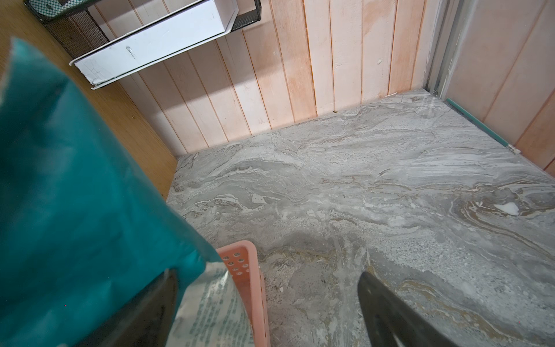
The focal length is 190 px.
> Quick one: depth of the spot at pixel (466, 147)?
about 13.2 inches
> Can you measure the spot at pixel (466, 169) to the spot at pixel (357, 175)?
about 6.2 inches
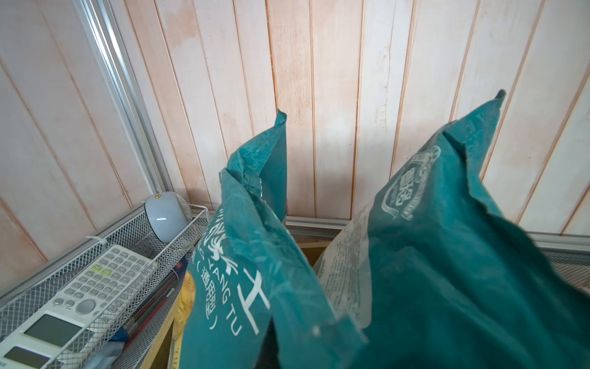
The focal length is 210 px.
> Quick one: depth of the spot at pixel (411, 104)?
about 12.8 inches
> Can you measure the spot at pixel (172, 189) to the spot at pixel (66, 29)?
about 12.1 inches
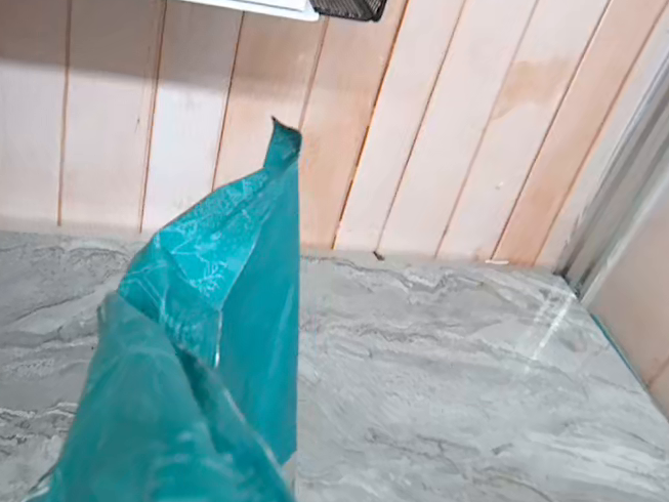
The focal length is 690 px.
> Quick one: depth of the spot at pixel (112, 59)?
about 20.7 inches
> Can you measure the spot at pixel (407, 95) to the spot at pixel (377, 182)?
about 3.3 inches
